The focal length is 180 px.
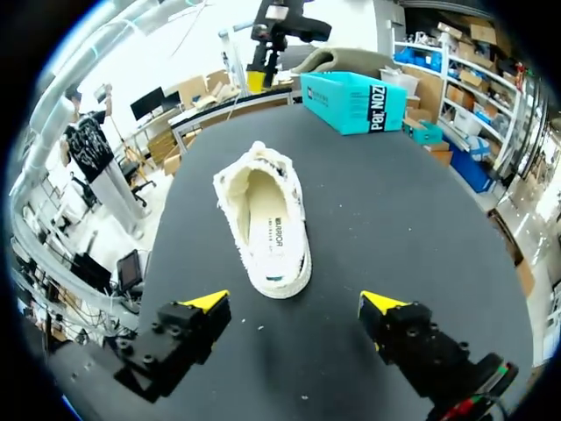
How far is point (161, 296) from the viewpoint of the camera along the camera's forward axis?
21.7 centimetres

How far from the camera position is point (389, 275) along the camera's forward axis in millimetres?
205

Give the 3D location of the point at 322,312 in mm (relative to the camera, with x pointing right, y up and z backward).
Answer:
(34, -100, -191)

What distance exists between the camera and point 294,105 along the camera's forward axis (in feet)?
2.205

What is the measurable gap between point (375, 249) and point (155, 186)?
8.424 feet

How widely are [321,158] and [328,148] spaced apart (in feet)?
0.157

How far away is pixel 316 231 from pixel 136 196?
2474 mm

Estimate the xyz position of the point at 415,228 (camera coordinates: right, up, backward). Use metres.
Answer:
(0.192, -0.006, -0.243)

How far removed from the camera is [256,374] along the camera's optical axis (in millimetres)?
151

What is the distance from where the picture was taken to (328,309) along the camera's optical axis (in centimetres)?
19.2

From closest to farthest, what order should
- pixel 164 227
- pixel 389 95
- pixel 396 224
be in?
pixel 396 224, pixel 164 227, pixel 389 95

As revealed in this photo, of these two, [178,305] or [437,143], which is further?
[437,143]

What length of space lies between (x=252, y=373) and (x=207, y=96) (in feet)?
5.897

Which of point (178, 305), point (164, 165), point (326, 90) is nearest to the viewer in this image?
point (178, 305)

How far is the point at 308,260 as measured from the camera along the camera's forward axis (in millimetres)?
201

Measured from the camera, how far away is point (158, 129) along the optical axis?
228.4 centimetres

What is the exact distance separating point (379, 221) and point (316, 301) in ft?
0.503

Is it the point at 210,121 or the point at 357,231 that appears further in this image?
the point at 210,121

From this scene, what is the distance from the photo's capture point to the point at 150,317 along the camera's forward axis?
0.195 m

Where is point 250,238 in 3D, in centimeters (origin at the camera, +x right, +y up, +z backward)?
(-5.3, -1.7, -23.0)

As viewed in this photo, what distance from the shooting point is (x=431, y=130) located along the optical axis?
1162 mm

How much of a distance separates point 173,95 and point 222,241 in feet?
10.692

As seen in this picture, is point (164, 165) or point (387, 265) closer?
point (387, 265)
